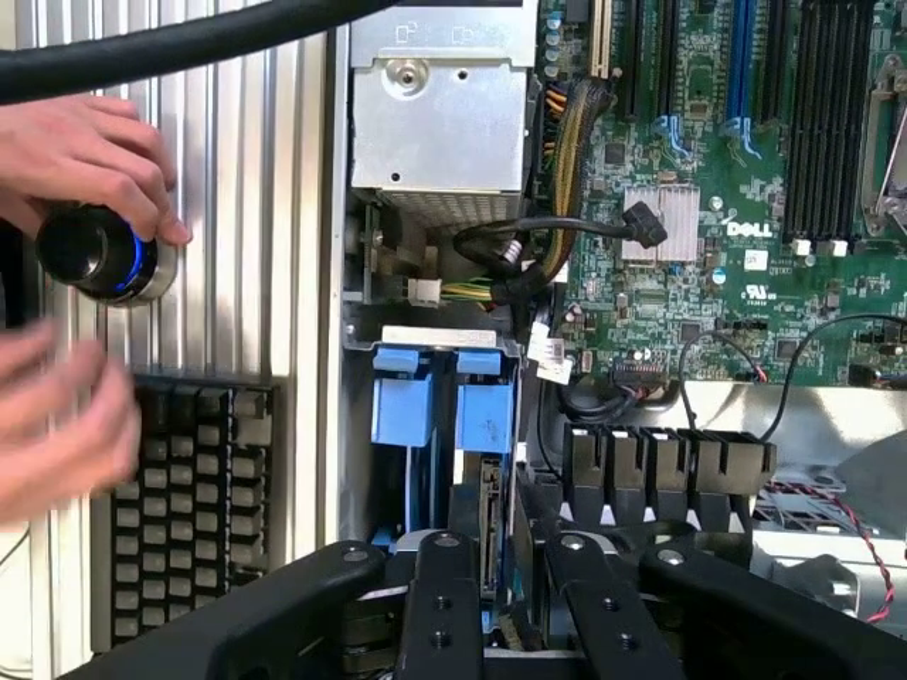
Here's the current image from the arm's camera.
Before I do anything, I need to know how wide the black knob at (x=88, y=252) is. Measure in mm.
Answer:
Roughly 54 millimetres.
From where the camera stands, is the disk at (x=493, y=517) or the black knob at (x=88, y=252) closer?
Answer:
The disk.
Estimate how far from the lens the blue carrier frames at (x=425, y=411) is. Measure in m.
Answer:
Roughly 0.22 metres.
